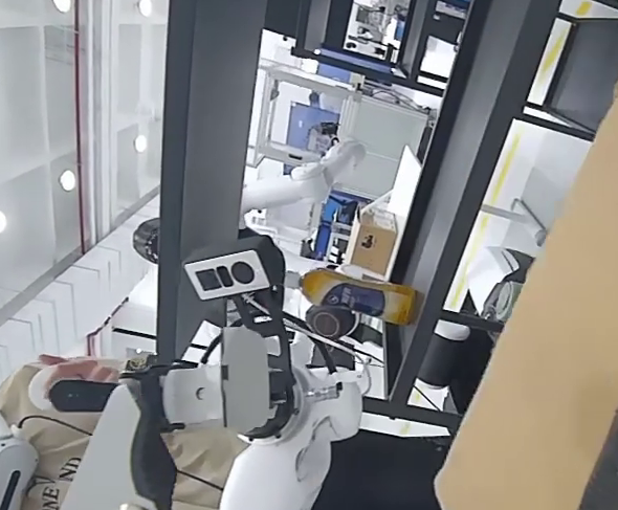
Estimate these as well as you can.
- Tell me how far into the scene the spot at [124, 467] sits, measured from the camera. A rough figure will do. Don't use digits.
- ninety-three millimetres
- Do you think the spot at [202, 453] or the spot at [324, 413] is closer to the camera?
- the spot at [324, 413]
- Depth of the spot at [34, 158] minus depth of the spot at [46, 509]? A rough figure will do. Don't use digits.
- four thousand seven hundred fifty-three millimetres
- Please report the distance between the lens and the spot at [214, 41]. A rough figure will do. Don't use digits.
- five hundred eighty-four millimetres
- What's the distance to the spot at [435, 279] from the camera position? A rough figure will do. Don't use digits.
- six hundred fifty-three millimetres
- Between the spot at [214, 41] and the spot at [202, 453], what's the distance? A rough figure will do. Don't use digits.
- six hundred twenty-two millimetres
